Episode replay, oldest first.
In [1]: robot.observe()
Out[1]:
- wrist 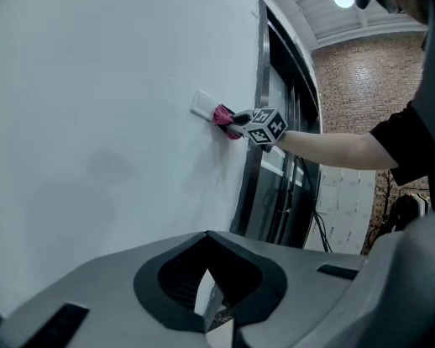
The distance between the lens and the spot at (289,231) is 1593 mm.
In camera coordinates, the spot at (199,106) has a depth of 367 mm.
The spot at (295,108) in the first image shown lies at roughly 1338 mm from the camera.
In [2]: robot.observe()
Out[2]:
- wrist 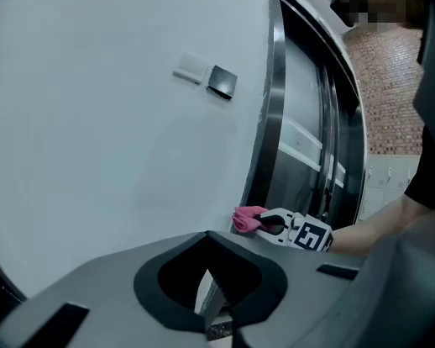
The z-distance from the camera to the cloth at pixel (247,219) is 320 mm.
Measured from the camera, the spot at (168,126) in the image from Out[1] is 322 mm away.
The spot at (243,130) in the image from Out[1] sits 364 mm from the camera.
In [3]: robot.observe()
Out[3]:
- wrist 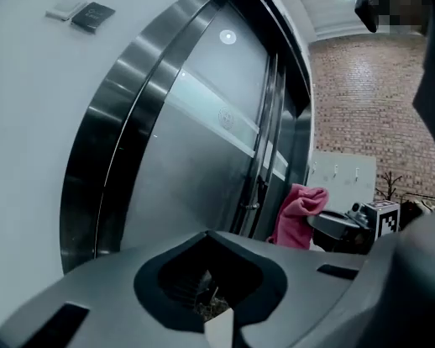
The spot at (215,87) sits 590 mm from the camera.
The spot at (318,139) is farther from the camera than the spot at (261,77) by 922 mm.
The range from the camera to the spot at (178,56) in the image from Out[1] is 299 mm.
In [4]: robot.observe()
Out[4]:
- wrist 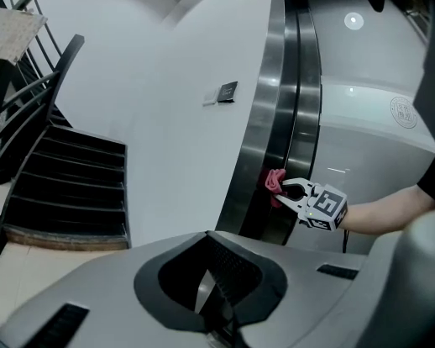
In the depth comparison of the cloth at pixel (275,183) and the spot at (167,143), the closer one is the cloth at pixel (275,183).
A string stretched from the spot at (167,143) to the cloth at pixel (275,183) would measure 644 mm.
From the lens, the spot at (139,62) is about 1623 mm away.
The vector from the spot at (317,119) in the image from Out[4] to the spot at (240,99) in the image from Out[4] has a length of 303 mm.
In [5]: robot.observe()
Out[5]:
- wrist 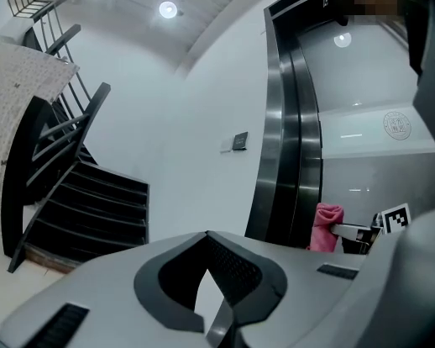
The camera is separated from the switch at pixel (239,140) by 604 mm.
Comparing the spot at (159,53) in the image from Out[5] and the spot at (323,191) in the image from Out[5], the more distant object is the spot at (159,53) in the image from Out[5].
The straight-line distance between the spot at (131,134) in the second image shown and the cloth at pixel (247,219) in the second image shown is 362 mm.
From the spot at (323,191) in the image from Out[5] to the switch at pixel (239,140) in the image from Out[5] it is 430 mm.
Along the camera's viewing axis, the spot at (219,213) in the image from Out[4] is 412 mm out.
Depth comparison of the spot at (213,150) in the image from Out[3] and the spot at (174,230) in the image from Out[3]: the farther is the spot at (213,150) in the image from Out[3].
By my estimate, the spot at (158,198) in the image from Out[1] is 326 mm from the camera.
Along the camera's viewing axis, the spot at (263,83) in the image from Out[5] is 589 mm out.
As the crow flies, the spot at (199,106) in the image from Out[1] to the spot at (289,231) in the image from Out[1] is 1921 mm.
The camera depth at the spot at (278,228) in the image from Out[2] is 307 mm.
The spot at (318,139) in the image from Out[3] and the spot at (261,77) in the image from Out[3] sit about 1642 mm from each other.
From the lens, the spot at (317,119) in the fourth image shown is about 386 mm away.
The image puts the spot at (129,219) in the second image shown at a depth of 280 mm.
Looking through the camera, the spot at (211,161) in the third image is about 657 mm away.
